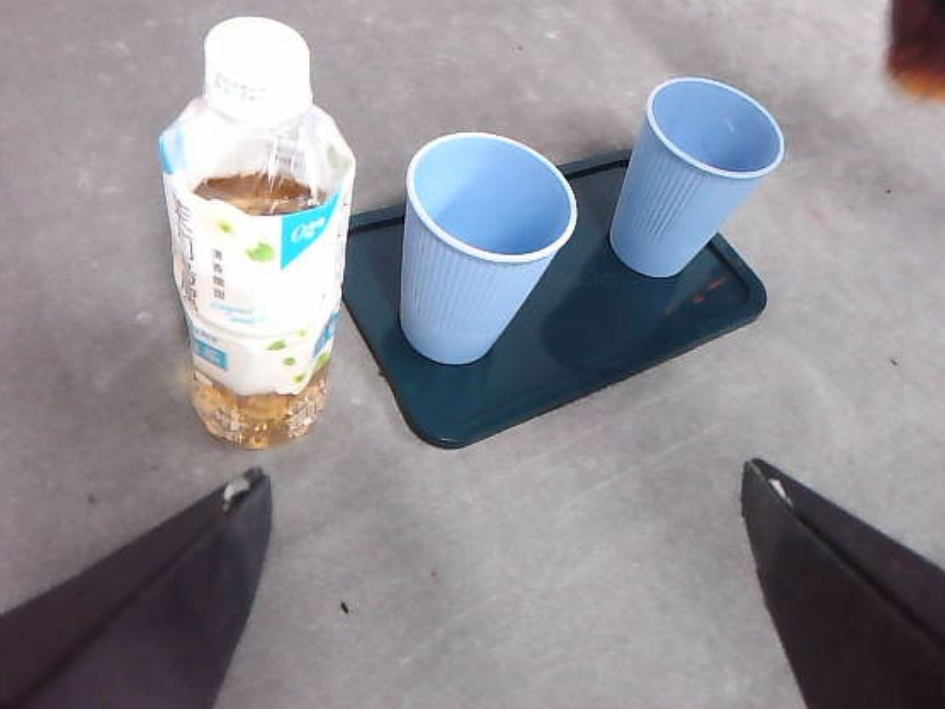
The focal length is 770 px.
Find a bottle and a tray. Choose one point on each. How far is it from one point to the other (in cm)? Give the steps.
Bottle: at (260, 165), depth ≈ 25.0 cm
Tray: at (595, 322), depth ≈ 47.5 cm
Gap across the image ≈ 14.5 cm
Depth gap = 47.5 - 25.0 = 22.5 cm
Straight-line distance = sqrt(gap across the image^2 + depth gap^2) = sqrt(14.5^2 + 22.5^2) = 26.8 cm
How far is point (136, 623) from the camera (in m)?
0.086
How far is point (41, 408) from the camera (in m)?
0.362
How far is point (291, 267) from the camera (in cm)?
27.3
